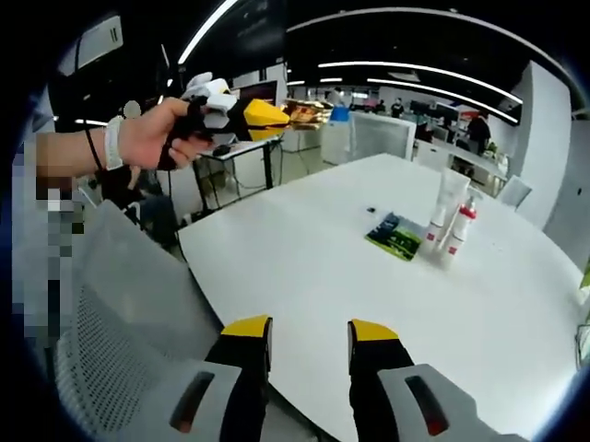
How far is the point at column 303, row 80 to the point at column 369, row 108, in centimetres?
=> 205.5 cm
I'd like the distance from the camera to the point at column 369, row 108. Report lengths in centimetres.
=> 463.7 cm
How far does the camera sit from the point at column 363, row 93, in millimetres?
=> 4587 mm
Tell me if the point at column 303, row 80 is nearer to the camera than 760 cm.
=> yes
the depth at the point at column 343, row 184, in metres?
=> 0.641 m
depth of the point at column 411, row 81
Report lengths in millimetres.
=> 3675 mm
